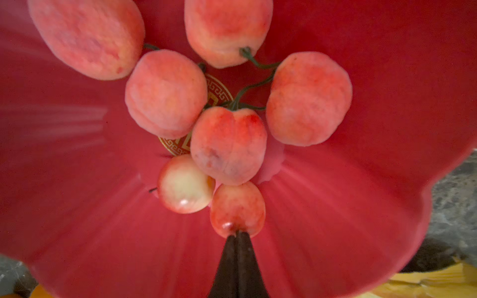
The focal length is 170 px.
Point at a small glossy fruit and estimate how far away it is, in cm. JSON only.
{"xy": [237, 209], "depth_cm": 9.5}
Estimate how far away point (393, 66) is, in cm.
6.9
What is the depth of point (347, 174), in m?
0.094
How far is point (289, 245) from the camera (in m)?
0.110
